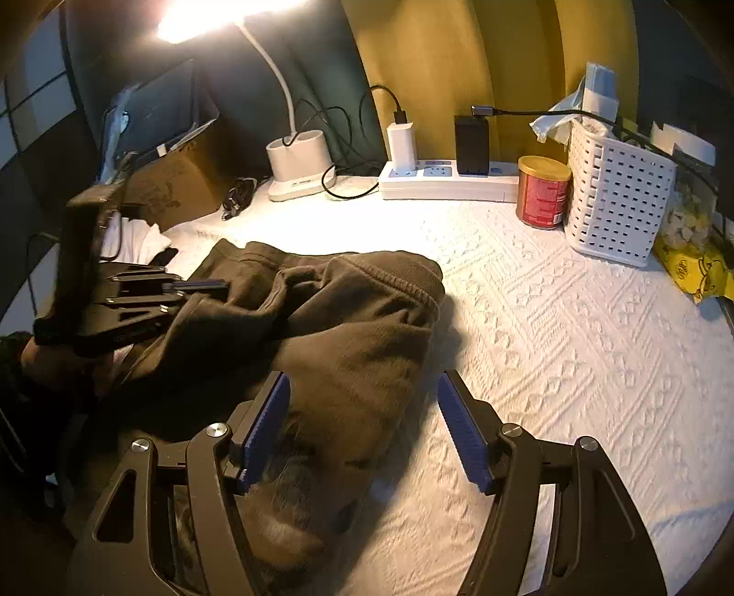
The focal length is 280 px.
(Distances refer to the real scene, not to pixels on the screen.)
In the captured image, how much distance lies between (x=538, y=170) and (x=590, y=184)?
0.057 meters

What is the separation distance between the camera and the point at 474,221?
0.266 meters

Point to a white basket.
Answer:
[615,202]

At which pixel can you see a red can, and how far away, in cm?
(544, 193), 21.3 cm

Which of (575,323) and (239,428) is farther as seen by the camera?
(575,323)

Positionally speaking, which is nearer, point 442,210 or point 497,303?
point 497,303

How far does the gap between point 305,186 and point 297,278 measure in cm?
23.9

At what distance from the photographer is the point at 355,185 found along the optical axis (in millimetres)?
368

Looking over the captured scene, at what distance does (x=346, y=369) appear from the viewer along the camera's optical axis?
0.142m

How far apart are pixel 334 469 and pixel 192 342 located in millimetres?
103

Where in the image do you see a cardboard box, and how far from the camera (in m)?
[175,188], 0.358 m

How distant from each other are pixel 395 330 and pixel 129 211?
0.514 meters

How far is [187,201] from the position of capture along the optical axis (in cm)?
38.2

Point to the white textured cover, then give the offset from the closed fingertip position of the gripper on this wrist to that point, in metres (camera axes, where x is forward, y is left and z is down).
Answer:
(574, 344), offset (0.022, -0.142, -0.006)

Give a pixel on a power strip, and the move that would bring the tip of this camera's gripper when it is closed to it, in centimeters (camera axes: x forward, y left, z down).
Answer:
(450,181), offset (15.7, -9.6, -16.8)

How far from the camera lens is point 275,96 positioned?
0.325 m

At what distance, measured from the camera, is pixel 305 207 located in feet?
1.156

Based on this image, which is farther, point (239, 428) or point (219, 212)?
point (219, 212)

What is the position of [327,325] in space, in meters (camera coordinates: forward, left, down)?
(0.171, 0.021, 0.016)

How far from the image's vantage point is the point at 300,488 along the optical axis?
109 mm

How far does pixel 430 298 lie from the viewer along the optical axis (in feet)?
0.547

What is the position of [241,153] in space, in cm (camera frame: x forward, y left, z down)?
(43.2, 22.1, -26.4)
